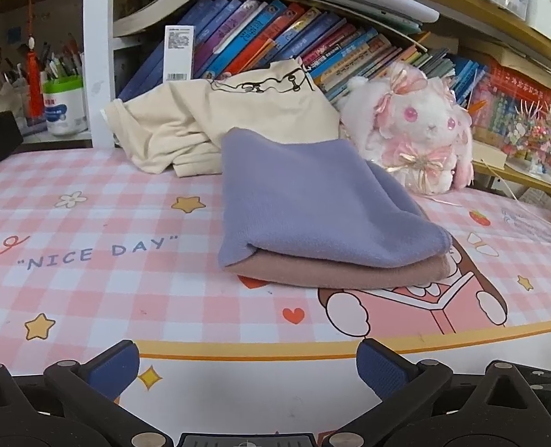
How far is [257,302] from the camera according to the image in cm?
24.8

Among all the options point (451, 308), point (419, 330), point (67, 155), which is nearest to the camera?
point (419, 330)

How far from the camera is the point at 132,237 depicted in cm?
29.3

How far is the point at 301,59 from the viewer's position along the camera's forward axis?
504mm

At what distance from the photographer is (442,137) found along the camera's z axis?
0.411 m

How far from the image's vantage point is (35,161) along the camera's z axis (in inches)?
16.47

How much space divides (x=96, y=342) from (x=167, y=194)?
20.6 cm

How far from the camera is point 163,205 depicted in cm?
34.8

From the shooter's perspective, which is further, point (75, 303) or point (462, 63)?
point (462, 63)

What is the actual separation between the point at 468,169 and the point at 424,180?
90 millimetres

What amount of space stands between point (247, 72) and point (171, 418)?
0.472 metres

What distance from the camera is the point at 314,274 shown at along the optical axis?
257 mm

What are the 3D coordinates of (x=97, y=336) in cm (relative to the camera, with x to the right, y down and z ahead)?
(-12.1, 7.5, 19.8)

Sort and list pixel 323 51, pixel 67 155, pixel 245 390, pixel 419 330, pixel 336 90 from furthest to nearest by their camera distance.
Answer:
pixel 336 90, pixel 323 51, pixel 67 155, pixel 419 330, pixel 245 390

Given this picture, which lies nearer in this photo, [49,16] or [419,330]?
[419,330]

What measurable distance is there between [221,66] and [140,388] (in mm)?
484

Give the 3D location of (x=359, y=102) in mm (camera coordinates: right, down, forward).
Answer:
(117, -169, 439)

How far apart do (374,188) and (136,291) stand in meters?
0.238

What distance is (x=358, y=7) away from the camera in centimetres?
41.7

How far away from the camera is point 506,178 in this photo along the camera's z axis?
1.800 feet

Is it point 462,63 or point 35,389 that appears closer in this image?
point 35,389

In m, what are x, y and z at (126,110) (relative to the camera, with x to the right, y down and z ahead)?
(-0.197, -0.159, 0.409)

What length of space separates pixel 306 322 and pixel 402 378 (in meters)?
0.146
